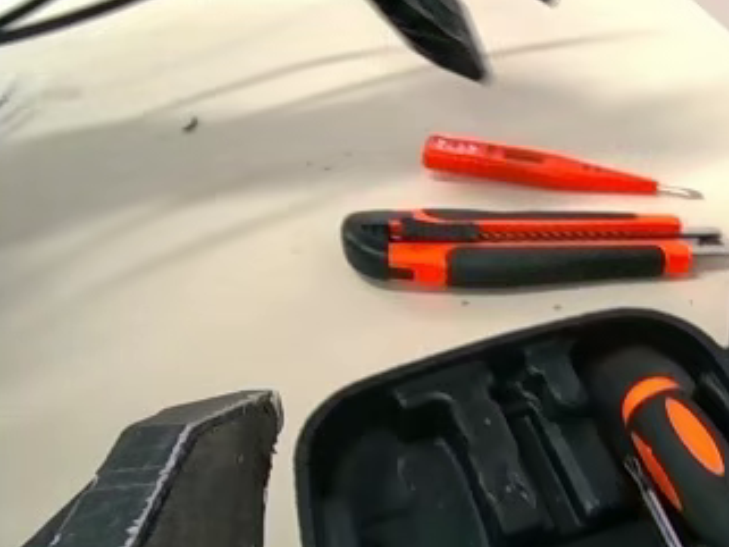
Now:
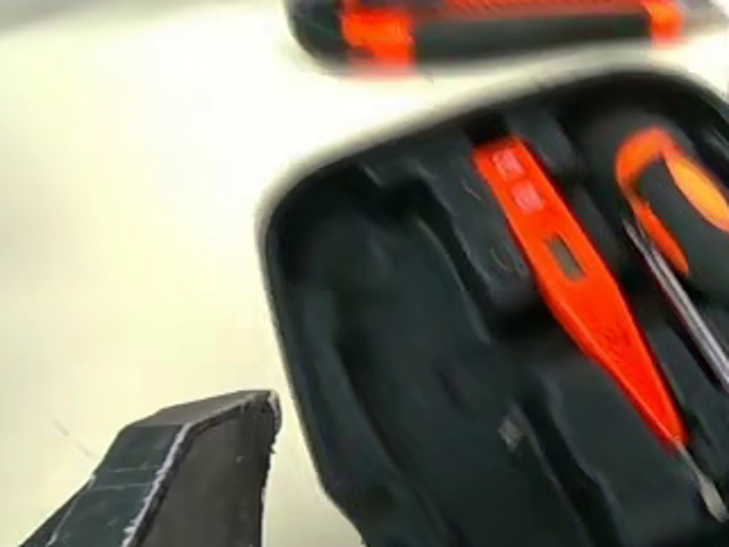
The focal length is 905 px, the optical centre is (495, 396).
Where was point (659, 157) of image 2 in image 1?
[659, 396]
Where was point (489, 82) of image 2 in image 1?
[513, 313]
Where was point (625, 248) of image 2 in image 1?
[625, 484]
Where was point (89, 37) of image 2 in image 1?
[167, 247]
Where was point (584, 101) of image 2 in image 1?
[596, 338]
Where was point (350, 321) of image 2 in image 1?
[370, 533]
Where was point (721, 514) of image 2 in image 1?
out of view
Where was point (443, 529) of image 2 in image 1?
out of view
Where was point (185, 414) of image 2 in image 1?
on the gripper
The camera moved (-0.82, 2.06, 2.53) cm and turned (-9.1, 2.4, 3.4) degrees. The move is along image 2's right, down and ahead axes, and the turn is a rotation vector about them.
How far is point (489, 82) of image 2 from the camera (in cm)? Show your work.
In image 1: (513, 313)
Lens distortion: small
With the camera's turn undone = (513, 313) rotated by (9.1, -2.4, -3.4) degrees = (466, 165)
Shift in y = 165 - 82 = 83 px
Pixels from centre = 165 - 396 = -231 px
Depth = (focal length × move down - pixels from centre × move ahead) / shift = (905 × 2.06 - (-231) × 2.53) / 83 = (1864.3 - (-584.43)) / 83 = 2448.73 / 83 = 29.5 cm
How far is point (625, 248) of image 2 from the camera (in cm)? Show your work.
In image 1: (625, 484)
Lens distortion: small
With the camera's turn undone = (625, 484) rotated by (9.1, -2.4, -3.4) degrees = (587, 333)
Shift in y = 333 - 248 = 85 px
Pixels from centre = 333 - 396 = -63 px
Depth = (focal length × move down - pixels from centre × move ahead) / shift = (905 × 2.06 - (-63) × 2.53) / 85 = (1864.3 - (-159.39)) / 85 = 2023.69 / 85 = 23.8 cm
